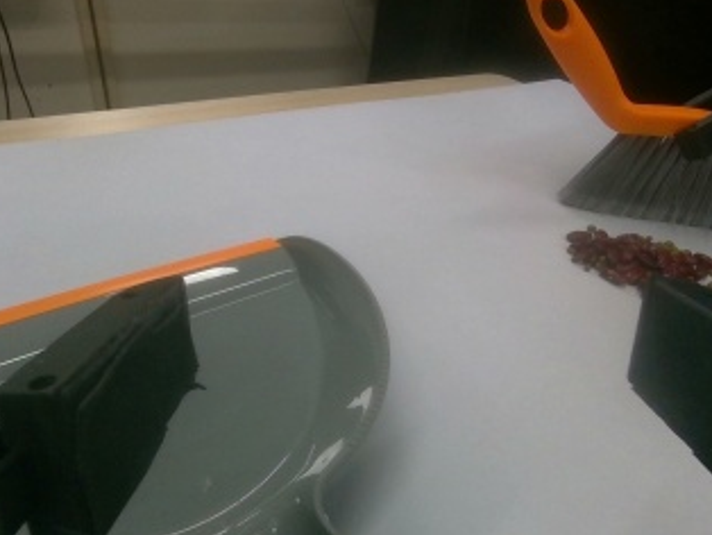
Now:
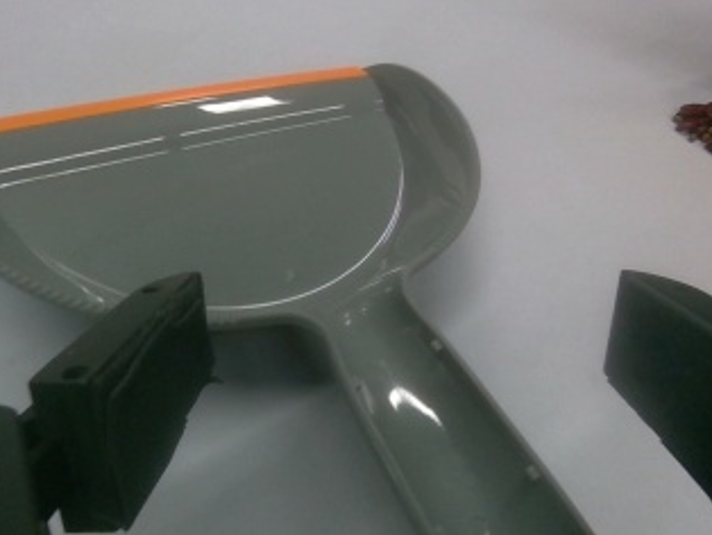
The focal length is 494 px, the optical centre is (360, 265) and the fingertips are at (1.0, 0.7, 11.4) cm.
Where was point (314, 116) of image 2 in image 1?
[241, 292]
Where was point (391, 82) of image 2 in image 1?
[302, 253]
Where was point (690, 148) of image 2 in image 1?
[588, 278]
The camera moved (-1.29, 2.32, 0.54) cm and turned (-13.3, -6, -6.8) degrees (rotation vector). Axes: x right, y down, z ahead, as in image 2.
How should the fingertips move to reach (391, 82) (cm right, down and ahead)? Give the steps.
Same point in image 1: (302, 253)
Lens distortion: small
Corrected for the turn = (302, 253) rotated by (13.3, 6, 6.8) degrees = (362, 132)
Parallax in y = 132 − 82 = 50 px
Pixels from centre = 132 − 265 = -133 px
Depth = (focal length × move down − pixels from centre × move ahead) ÷ parallax = (494 × 2.32 − (-133) × 0.54) ÷ 50 = (1146.08 − (-71.82)) ÷ 50 = 1217.9 ÷ 50 = 24.4 cm
Right of the camera = (x − centre x) × depth ÷ focal length = (391 − 360) × 24.4 ÷ 494 = 1.5 cm
Down from the camera = (y − centre y) × depth ÷ focal length = (82 − 265) × 24.4 ÷ 494 = -9.0 cm
From the fingertips = (right, down, depth) − fingertips = (1.5, -9.0, 24.4) − (1.0, 0.7, 11.4) = (0.5, -9.7, 13.0) cm
If I closed now, would that point be between the fingertips? no
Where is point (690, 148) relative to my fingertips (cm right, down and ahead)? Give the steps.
Same point in image 1: (588, 278)
Lens distortion: small
Corrected for the turn = (588, 278) rotated by (13.3, 6, 6.8) degrees = (662, 192)
Parallax in y = 192 − 148 = 44 px
Pixels from centre = 192 − 265 = -73 px
Depth = (focal length × move down − pixels from centre × move ahead) ÷ parallax = (494 × 2.32 − (-73) × 0.54) ÷ 44 = (1146.08 − (-39.42)) ÷ 44 = 1185.5 ÷ 44 = 26.9 cm
Right of the camera ≈ 18.1 cm
Down from the camera ≈ -6.5 cm
From the fingertips = (right, down, depth) − fingertips = (18.1, -6.5, 26.9) − (1.0, 0.7, 11.4) = (17.1, -7.2, 15.5) cm
If I closed now, would that point be between the fingertips? no
